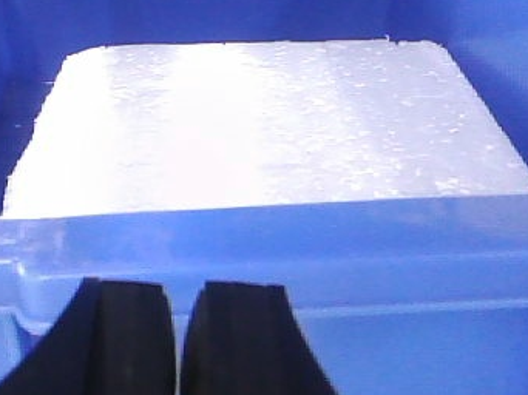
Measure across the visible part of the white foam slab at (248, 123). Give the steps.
Actual size ~ 23.8 cm
Opposite edges: (33, 134), (490, 112)
Size in the image = sqrt((490 - 33)**2 + (134 - 112)**2) = 458 px
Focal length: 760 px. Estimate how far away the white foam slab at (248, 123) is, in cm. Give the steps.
Distance from the camera = focal length * actual size / size in the image = 760 * 23.8 / 458 = 39.5 cm
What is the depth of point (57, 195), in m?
0.346
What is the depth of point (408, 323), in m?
0.178
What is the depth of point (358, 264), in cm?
15.1
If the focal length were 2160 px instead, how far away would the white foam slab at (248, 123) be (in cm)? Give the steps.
Distance from the camera = focal length * actual size / size in the image = 2160 * 23.8 / 458 = 112.2 cm
